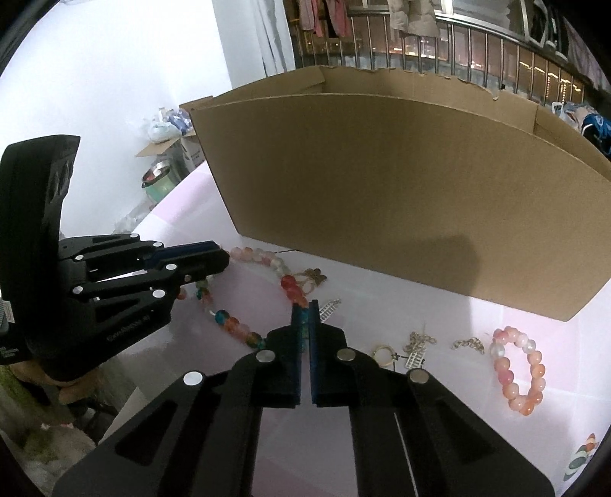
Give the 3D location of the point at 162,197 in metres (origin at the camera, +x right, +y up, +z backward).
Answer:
(-0.714, 0.283, -1.022)

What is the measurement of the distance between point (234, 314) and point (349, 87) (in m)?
0.287

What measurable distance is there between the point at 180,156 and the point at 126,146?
40.9 cm

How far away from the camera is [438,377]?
102 mm

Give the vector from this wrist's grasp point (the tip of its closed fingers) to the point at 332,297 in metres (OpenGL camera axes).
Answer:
(0.018, 0.009, -0.019)

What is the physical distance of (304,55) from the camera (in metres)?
1.741

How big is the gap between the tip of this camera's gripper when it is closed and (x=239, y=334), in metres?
0.044

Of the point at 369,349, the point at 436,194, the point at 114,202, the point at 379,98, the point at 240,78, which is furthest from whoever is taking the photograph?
the point at 114,202

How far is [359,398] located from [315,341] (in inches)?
1.35

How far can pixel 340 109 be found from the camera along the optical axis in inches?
3.20

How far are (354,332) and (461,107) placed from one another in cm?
27.6

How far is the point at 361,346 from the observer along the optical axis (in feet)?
0.406

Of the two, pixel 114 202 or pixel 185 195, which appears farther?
pixel 114 202

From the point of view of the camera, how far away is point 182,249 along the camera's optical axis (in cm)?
14.4

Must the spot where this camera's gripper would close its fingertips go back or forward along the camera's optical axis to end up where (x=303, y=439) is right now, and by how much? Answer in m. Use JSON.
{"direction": "back", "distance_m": 0.036}

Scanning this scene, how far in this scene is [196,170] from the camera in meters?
0.321

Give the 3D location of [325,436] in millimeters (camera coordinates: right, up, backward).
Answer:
(12, -94, -93)

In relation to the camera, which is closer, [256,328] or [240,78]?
[256,328]

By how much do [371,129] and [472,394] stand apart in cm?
14.6

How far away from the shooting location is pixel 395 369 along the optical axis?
4.37 inches

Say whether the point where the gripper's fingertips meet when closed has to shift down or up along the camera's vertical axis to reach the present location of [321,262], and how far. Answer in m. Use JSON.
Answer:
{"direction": "up", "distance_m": 0.030}

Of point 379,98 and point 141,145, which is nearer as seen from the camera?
point 379,98

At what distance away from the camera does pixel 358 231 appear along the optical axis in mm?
134

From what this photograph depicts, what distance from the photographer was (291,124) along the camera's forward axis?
9.7 cm

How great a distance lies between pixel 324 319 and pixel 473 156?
0.117 metres

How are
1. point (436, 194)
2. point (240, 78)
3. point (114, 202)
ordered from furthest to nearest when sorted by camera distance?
point (114, 202) > point (240, 78) > point (436, 194)

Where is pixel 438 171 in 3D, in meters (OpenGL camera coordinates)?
(0.057, 0.034, -0.082)
